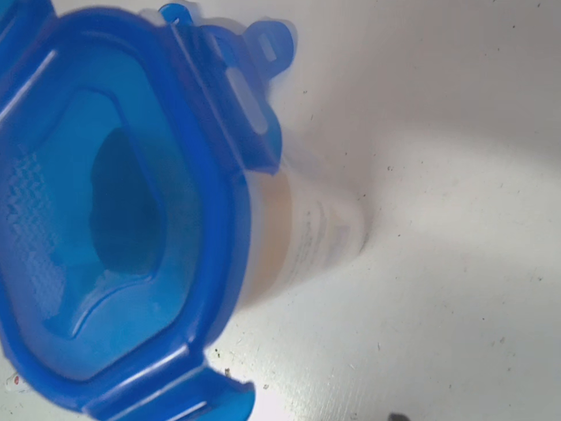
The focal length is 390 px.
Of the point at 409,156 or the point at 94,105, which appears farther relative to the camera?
the point at 409,156

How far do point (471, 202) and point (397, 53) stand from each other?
8.1 cm

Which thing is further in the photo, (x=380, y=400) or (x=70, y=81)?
(x=380, y=400)

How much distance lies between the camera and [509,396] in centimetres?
17.9

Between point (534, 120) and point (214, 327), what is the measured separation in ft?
0.57

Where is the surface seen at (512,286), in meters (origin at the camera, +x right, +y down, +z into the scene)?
(0.107, 0.033, 0.181)

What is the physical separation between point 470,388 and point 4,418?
0.37 m

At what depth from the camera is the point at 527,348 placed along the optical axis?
178mm

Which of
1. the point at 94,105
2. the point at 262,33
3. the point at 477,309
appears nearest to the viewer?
the point at 94,105

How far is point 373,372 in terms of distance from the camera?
204 millimetres

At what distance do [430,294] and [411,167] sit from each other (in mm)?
60

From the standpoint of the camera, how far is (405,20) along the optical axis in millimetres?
206

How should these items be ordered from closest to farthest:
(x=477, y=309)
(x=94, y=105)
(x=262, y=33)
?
1. (x=94, y=105)
2. (x=477, y=309)
3. (x=262, y=33)

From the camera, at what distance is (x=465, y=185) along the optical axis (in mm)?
191

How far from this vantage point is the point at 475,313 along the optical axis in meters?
0.19

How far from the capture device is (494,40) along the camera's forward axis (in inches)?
7.45

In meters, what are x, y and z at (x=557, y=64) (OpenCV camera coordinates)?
(0.124, -0.061, 0.179)

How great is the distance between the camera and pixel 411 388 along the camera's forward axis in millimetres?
196

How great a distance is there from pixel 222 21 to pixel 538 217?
20.6 cm

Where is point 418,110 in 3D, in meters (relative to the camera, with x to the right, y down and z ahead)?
(0.071, -0.047, 0.201)

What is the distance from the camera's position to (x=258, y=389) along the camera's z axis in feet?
0.75

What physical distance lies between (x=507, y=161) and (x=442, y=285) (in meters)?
0.06

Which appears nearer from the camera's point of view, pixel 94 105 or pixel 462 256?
pixel 94 105
